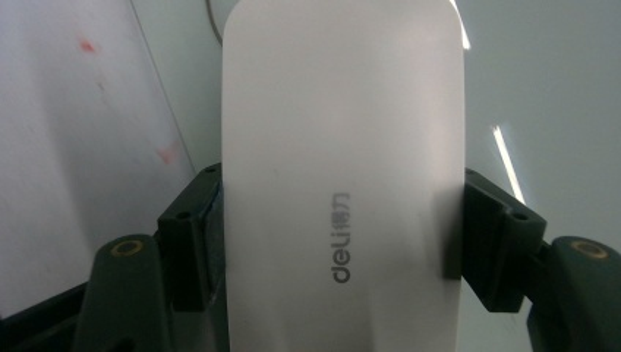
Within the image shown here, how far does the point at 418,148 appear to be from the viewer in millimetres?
81

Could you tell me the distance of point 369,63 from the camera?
8.0 centimetres

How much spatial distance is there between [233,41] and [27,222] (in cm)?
7.3

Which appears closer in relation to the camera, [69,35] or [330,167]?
[330,167]

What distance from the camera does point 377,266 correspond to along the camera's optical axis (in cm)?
8.4

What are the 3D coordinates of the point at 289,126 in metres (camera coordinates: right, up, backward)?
(-0.005, 0.012, -0.082)

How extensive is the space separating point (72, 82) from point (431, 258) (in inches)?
4.83

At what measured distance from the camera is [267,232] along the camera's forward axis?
3.33 inches

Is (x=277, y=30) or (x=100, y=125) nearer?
(x=277, y=30)

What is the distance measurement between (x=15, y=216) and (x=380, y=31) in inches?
4.15

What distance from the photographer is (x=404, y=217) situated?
0.083 meters

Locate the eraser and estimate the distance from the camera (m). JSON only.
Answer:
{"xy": [344, 167], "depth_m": 0.082}

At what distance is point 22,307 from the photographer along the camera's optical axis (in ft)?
0.259

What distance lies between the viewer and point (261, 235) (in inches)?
3.34

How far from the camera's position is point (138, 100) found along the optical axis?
0.118 meters

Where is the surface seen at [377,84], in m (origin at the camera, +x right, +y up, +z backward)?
(0.017, 0.023, -0.080)
